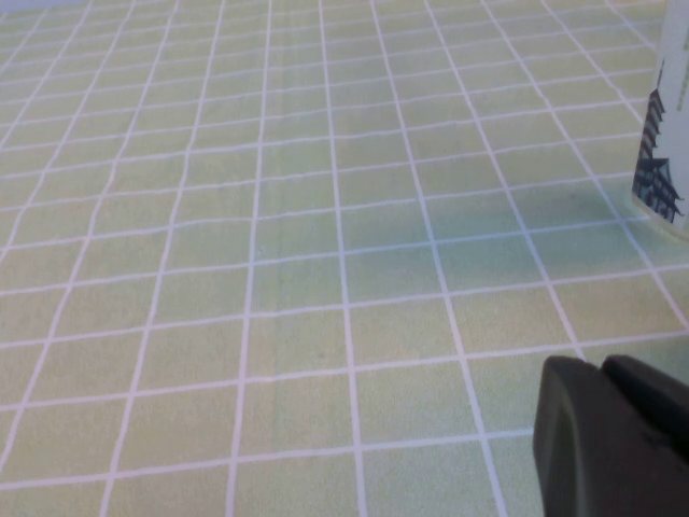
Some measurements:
| farther item, the spot at x=579, y=337 vs the spot at x=424, y=484 | spot at x=579, y=337 |
| the spot at x=497, y=361 depth (centimetres) | 26.9 |
| estimated depth of the spot at x=281, y=371 (centimetres) | 27.7 |
| the spot at x=613, y=499 distance to camera (centimetres) | 7.1 |
| the spot at x=282, y=74 camera distance (centimetres) | 49.1 |
